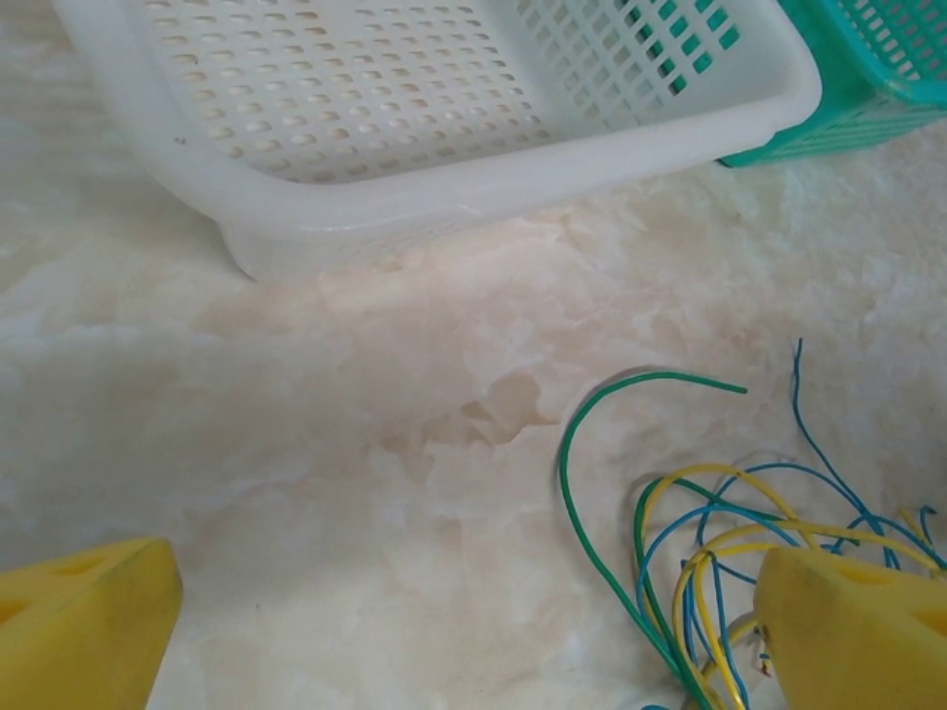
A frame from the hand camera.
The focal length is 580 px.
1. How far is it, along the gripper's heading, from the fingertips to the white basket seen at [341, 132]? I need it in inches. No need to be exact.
8 in.
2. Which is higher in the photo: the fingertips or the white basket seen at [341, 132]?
The white basket seen at [341, 132].
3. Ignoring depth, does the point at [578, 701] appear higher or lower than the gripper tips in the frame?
Lower.
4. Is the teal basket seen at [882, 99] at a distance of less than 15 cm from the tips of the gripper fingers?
No.
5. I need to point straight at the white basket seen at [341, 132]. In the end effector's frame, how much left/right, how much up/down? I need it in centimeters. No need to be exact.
Left 6 cm; up 5 cm.
